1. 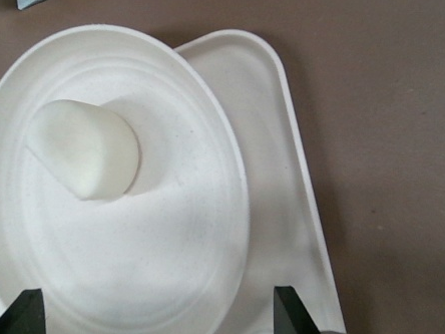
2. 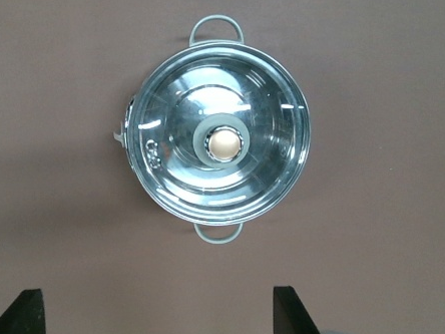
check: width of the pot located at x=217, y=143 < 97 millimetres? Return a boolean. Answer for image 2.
False
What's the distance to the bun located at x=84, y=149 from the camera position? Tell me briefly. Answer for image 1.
194 millimetres, roughly.
